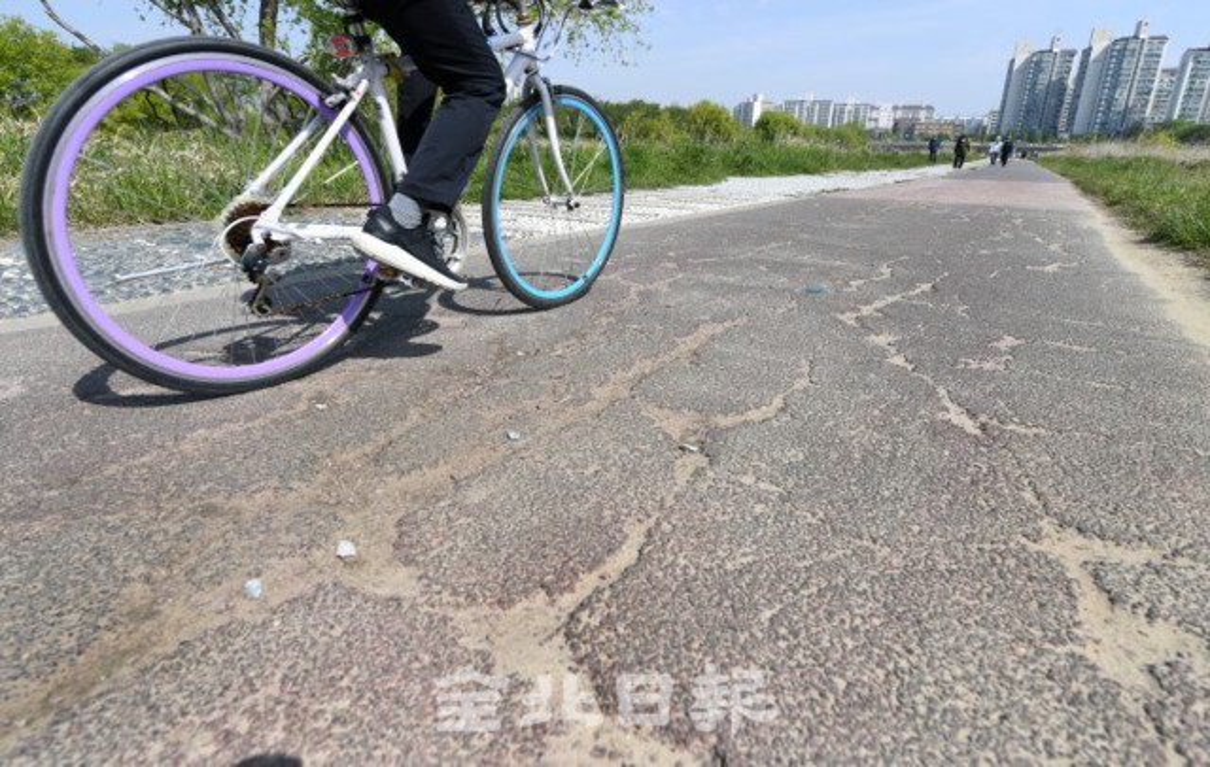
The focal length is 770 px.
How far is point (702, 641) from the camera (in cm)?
88.4
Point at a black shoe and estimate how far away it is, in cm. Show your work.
Location: (405, 250)
Opposite edges: (365, 225), (466, 284)
Apparent size = √((466 − 365)² + (284 − 225)²) = 117 px
True size ≈ 23.0 cm
Depth = focal length × true size / apparent size = 770 × 23.0 / 117 = 151.4 cm
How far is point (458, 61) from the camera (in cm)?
152.1
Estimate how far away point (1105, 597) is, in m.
0.952
